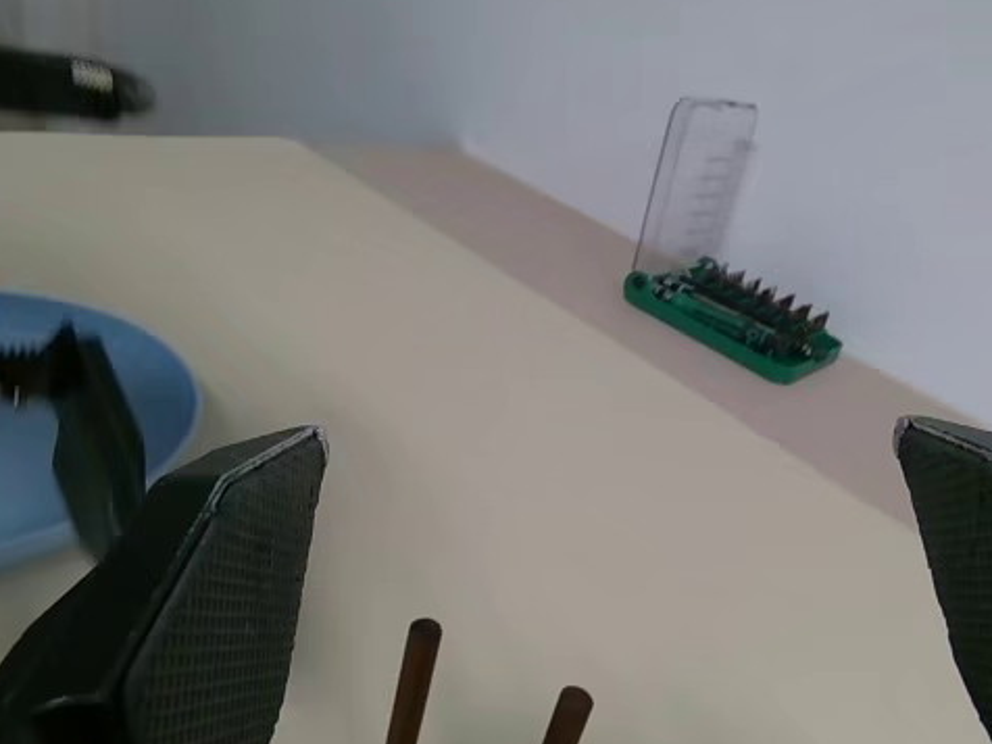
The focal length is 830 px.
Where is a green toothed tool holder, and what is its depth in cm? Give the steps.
Position in the image: (770, 334)
Endpoints: (658, 273), (831, 364)
Apparent size = sqrt((831 - 658)^2 + (364 - 273)^2) = 195 px
True size ≈ 15.4 cm
Distance = focal length * true size / apparent size = 830 * 15.4 / 195 = 65.5 cm
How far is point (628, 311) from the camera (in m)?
0.646
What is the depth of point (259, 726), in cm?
7.8
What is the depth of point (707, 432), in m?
0.501
